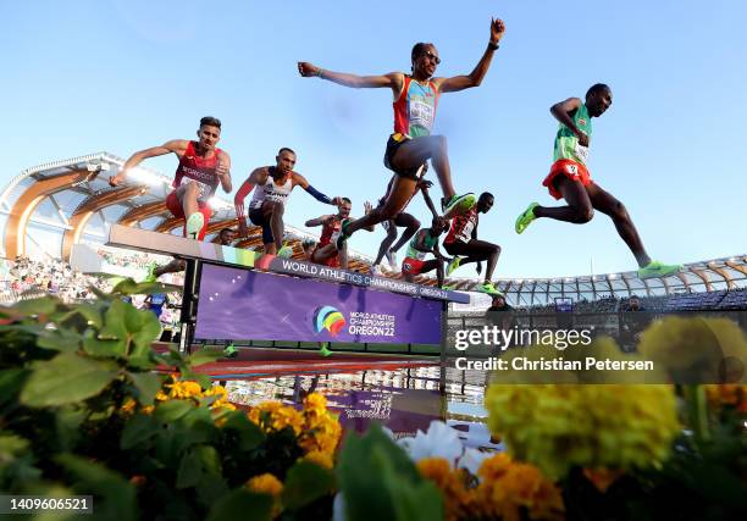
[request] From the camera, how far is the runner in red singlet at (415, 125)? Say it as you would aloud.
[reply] Three hundred forty-nine centimetres
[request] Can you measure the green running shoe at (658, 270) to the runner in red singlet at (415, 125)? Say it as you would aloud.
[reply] One hundred eighty-four centimetres
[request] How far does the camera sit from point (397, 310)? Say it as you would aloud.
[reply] Four hundred eighty-eight centimetres
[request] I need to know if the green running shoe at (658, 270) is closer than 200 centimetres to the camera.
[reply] No
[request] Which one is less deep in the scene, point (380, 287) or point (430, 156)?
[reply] Point (430, 156)
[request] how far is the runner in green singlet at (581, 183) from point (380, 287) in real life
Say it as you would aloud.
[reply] One hundred ninety-nine centimetres
